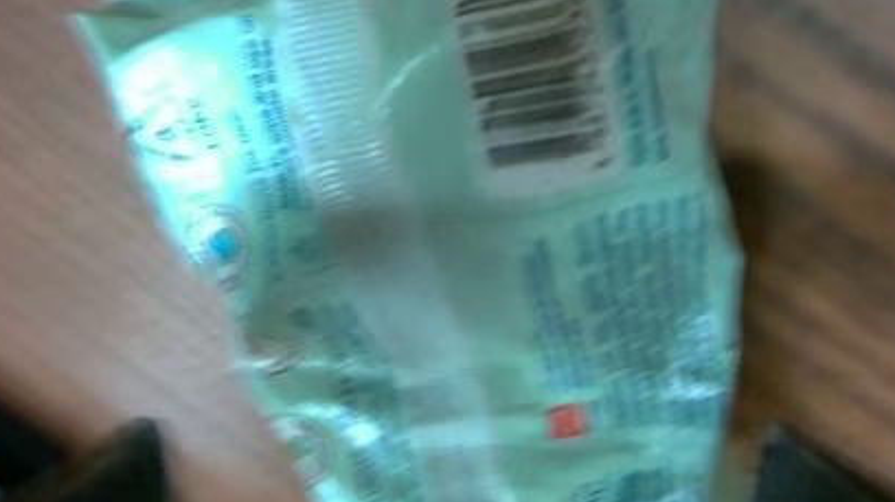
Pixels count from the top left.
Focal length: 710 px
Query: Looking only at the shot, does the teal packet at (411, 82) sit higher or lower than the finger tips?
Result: higher
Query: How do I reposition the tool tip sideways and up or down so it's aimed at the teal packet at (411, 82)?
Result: 0.005 m to the left, 0.049 m up
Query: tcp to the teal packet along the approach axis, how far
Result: 0.008 m
